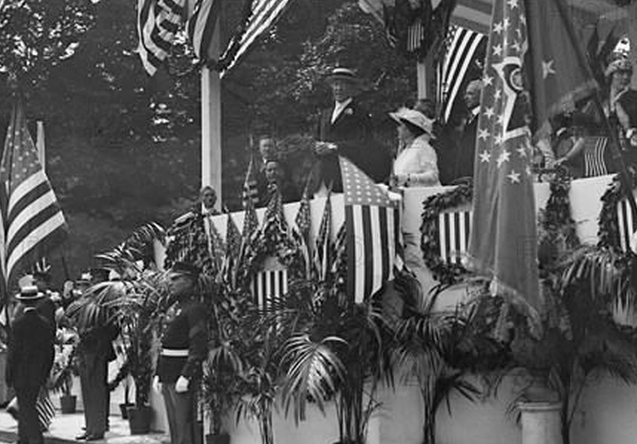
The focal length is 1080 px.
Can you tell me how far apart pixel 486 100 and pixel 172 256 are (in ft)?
15.8

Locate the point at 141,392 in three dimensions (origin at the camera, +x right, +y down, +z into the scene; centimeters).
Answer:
(-214, 207, 1330)

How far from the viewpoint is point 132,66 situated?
80.4 feet

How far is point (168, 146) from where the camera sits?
2466cm

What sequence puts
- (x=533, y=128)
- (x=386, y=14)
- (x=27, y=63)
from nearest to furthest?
(x=533, y=128) → (x=386, y=14) → (x=27, y=63)

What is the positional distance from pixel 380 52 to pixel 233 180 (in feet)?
15.3

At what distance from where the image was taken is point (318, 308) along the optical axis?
988 cm

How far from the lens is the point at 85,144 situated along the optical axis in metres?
24.5

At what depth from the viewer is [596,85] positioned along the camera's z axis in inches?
342

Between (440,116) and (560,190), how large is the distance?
20.2ft

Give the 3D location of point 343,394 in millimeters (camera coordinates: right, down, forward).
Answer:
(225, 1522, 9599)

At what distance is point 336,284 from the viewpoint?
989 cm

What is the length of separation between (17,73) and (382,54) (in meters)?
7.84

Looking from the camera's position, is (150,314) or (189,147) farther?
(189,147)

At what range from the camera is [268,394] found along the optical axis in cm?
1026

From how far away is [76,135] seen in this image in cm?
2419

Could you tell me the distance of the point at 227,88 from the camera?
25.5 m

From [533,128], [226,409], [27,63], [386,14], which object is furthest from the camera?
[27,63]

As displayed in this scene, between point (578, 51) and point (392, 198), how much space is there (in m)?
2.14

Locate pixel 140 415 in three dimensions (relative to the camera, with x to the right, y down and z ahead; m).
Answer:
(-2.18, 2.37, 13.45)

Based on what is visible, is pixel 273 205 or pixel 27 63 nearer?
pixel 273 205

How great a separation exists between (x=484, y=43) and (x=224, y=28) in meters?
4.29

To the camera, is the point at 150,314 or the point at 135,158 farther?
the point at 135,158
